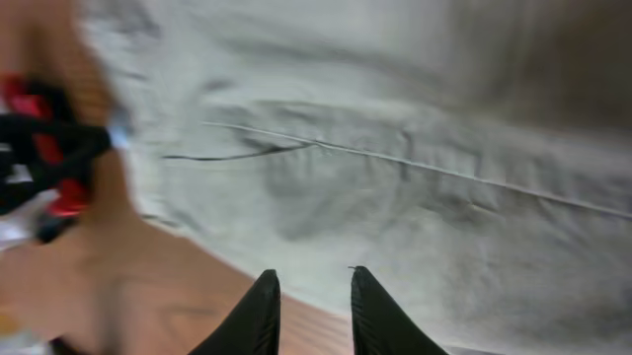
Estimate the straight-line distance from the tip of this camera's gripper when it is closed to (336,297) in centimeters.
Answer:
13.8

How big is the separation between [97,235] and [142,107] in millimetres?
203

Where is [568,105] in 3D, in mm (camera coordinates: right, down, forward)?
(112, -31, 139)

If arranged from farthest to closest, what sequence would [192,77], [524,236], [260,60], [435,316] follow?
[192,77] → [260,60] → [435,316] → [524,236]

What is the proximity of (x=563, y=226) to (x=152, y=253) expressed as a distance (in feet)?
1.146

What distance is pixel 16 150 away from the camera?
26.8cm

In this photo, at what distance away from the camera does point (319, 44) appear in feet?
0.640

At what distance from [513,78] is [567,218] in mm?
69

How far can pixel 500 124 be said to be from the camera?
15.4cm

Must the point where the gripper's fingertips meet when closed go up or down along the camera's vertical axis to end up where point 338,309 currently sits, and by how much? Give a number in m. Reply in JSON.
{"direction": "down", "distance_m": 0.059}

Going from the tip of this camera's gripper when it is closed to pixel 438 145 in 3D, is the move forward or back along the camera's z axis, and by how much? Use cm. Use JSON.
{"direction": "forward", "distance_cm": 7.5}

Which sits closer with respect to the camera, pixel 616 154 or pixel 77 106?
pixel 616 154

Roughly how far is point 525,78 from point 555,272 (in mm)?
94

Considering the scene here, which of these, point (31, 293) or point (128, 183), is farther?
point (31, 293)

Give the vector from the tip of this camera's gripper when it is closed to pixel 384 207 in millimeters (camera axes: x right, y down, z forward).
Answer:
(43, -16, 98)

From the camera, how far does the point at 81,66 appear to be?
0.345 metres

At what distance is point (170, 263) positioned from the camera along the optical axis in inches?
12.76

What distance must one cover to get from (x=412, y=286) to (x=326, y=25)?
0.165 metres

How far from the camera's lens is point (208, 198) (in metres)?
0.274

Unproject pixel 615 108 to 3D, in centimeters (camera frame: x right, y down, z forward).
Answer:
(12.5, -2.8, 13.1)

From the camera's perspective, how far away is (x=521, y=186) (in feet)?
0.504

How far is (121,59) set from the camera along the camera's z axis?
0.998 ft

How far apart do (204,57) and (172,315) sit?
0.266 meters

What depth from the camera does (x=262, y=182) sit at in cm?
23.9

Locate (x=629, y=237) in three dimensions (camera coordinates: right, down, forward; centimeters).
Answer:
(13.6, 2.6, 13.6)

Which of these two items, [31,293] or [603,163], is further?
[31,293]

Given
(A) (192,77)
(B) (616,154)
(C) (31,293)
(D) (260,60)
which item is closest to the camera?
(B) (616,154)
